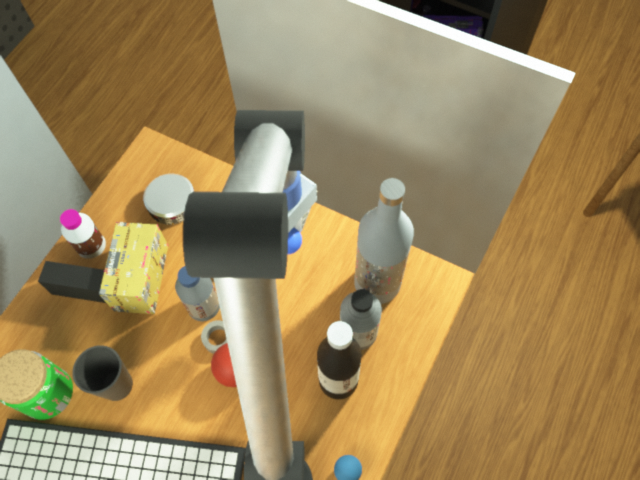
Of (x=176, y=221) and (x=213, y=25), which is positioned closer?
(x=176, y=221)

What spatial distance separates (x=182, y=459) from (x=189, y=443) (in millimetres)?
24

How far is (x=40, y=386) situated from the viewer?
0.90 meters

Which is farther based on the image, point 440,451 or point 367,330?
point 440,451

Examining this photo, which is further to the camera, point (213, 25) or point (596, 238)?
point (213, 25)

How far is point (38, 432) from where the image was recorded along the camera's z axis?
0.96 meters

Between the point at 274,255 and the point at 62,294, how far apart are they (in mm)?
740

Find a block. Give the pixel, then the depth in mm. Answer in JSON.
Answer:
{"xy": [72, 281], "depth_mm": 1024}

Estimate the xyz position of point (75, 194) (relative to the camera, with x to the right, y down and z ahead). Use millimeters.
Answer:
(-633, -118, 1713)

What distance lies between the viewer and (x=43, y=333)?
104.7 centimetres

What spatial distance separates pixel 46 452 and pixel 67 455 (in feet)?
0.10

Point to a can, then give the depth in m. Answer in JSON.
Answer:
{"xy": [167, 198], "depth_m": 1.110}

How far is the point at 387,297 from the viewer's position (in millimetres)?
1038

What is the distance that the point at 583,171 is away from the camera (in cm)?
205.7

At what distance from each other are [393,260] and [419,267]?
0.19 meters

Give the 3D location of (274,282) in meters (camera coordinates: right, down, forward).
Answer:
(-0.034, 0.032, 0.498)

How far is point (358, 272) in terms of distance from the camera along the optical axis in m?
1.00

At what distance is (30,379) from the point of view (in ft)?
2.95

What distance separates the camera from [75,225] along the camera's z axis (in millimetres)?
1021
